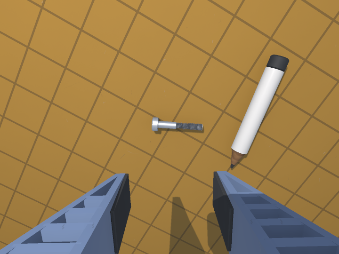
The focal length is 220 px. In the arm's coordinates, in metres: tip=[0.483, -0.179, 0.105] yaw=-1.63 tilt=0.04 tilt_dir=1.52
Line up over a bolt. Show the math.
Bolt: at (174, 125)
Going straight down, the gripper lands at: (174, 130)
Gap right in the picture ≈ 0.001 m
Gap up in the picture ≈ 0.006 m
Picture right, in the arm's axes = (cos(yaw), sin(yaw)) = (cos(-1.63), sin(-1.63)) = (-0.059, -0.998)
Picture up, in the arm's axes = (-sin(yaw), cos(yaw)) = (0.998, -0.059)
Move = gap right · picture right + gap up · picture up = 0.001 · (-0.059, -0.998) + 0.006 · (0.998, -0.059) = (0.006, -0.001) m
Target = tip + move = (0.483, -0.179) + (0.006, -0.001) = (0.489, -0.180) m
Length of the move = √(0.006² + (-0.001)²) = 0.006 m
Lined up already (within 0.02 m)? 0.006 < 0.02, so yes
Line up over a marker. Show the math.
Marker: at (258, 107)
Going straight down, the gripper lands at: (174, 130)
Gap right in the picture ≈ 0.066 m
Gap up in the picture ≈ 0.022 m
Picture right, in the arm's axes = (cos(yaw), sin(yaw)) = (cos(-1.63), sin(-1.63)) = (-0.059, -0.998)
Picture up, in the arm's axes = (-sin(yaw), cos(yaw)) = (0.998, -0.059)
Move = gap right · picture right + gap up · picture up = 0.066 · (-0.059, -0.998) + 0.022 · (0.998, -0.059) = (0.018, -0.067) m
Target = tip + move = (0.483, -0.179) + (0.018, -0.067) = (0.501, -0.246) m
Length of the move = √(0.018² + (-0.067)²) = 0.069 m
Lined up already (within 0.02 m)? 0.069 ≥ 0.02, so no
